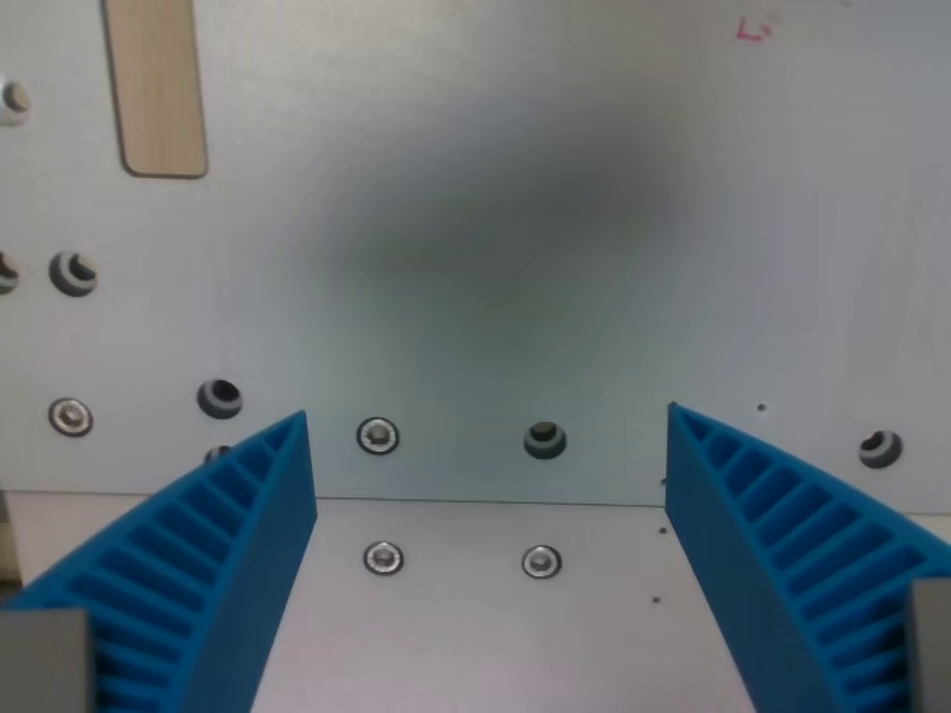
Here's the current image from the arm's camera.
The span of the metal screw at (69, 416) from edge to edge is 1.7 cm.
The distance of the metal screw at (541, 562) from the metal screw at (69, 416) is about 20.9 cm.
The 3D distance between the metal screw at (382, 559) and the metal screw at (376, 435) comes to 6.1 cm.
